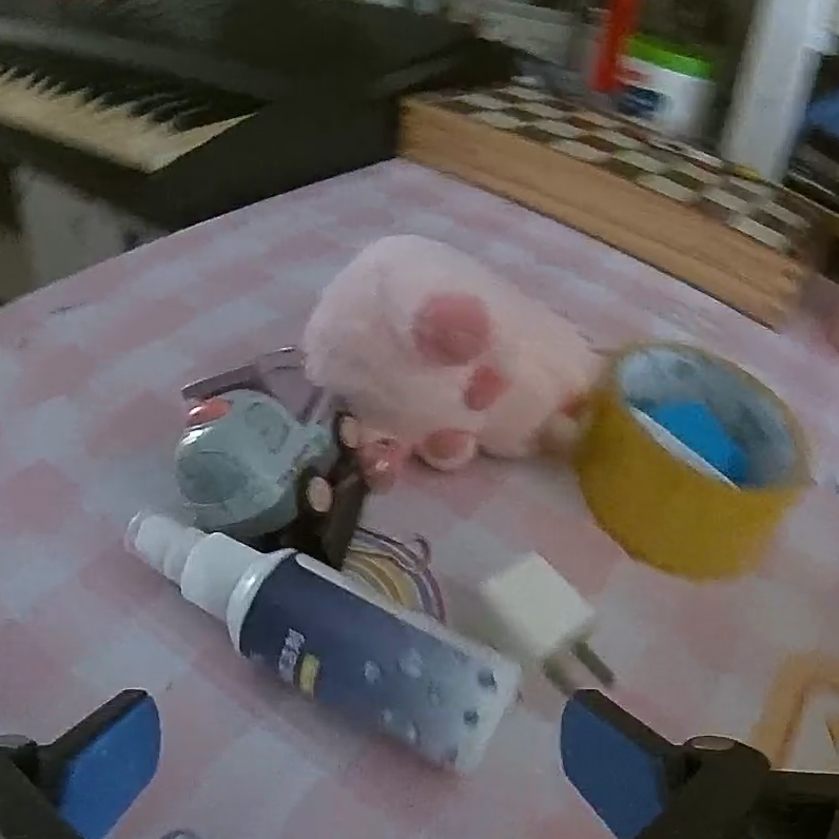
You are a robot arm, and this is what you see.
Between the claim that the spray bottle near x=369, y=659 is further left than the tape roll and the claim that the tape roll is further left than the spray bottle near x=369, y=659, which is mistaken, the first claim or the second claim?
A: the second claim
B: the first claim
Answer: A
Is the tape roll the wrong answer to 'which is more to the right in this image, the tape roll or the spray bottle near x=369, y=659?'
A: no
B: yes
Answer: A
